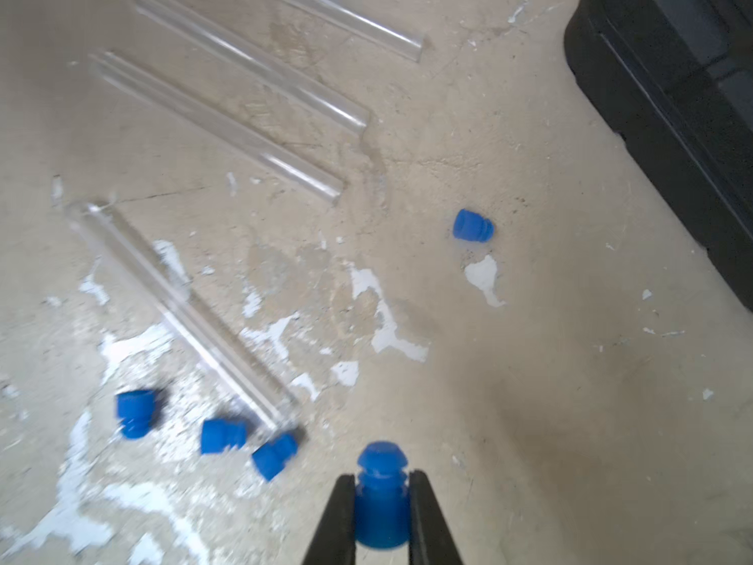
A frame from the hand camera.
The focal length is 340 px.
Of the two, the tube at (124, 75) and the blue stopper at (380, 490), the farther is the tube.
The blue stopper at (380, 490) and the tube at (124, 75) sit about 0.24m from each other.
